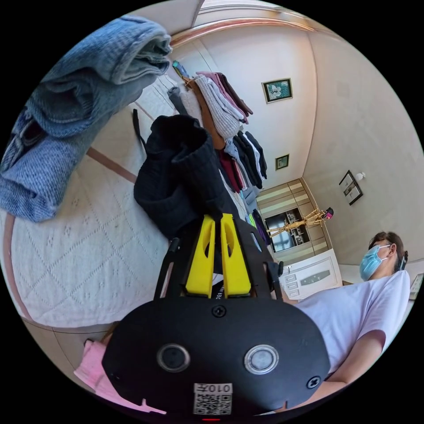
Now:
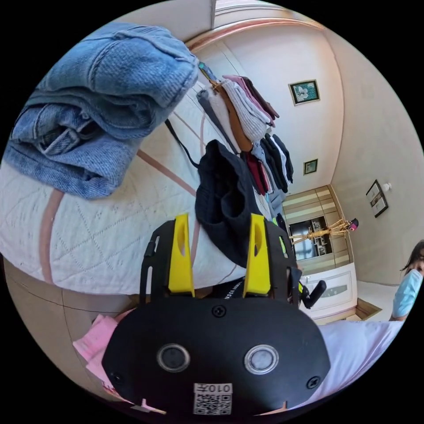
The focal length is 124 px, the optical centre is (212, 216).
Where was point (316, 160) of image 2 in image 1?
[287, 155]
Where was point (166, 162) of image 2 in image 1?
[128, 164]
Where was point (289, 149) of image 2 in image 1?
[263, 145]
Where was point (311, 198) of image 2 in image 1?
[283, 192]
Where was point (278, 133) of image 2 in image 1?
[250, 130]
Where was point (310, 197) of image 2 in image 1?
[282, 191]
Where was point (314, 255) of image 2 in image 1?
[292, 245]
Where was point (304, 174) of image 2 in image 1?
[275, 169]
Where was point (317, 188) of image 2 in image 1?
[289, 182]
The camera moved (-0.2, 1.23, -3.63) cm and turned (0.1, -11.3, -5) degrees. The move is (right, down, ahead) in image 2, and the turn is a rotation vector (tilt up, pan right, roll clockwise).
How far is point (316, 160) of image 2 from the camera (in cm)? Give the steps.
Same point in image 1: (287, 155)
Lens distortion: too large to triangulate
Depth ≈ 301.2 cm
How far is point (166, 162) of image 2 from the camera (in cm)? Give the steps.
Same point in image 1: (128, 164)
Lens distortion: too large to triangulate
Depth ≈ 22.5 cm
